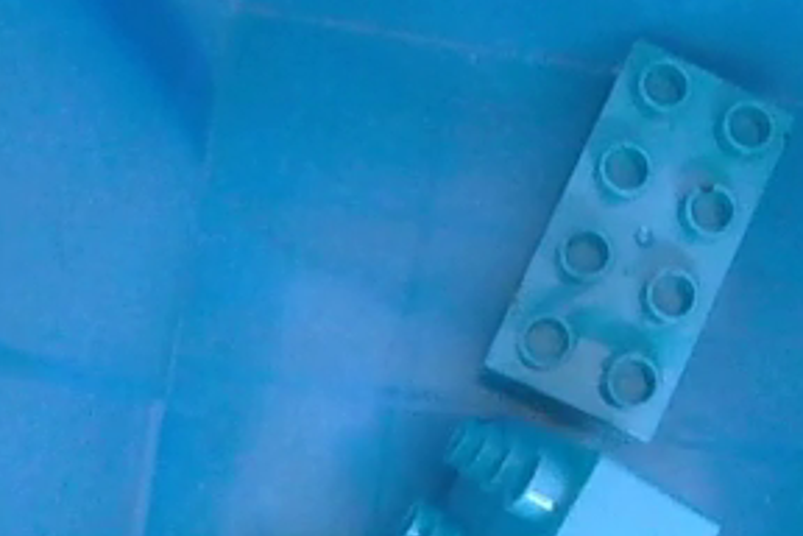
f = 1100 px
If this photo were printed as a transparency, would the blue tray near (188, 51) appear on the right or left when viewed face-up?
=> left
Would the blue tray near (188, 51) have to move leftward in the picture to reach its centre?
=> no
